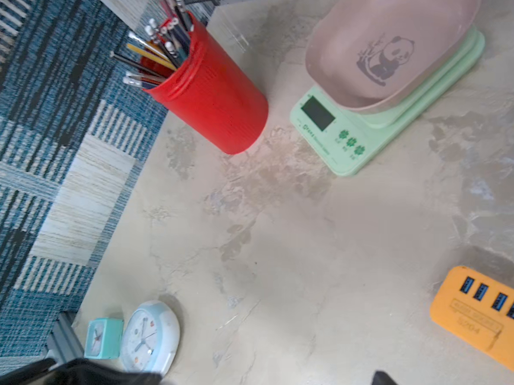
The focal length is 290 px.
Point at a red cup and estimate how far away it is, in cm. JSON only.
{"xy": [208, 92], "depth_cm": 36.5}
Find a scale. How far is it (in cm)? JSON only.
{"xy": [347, 137], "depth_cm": 33.6}
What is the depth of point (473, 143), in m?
0.281
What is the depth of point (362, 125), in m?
0.329
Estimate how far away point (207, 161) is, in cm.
50.3
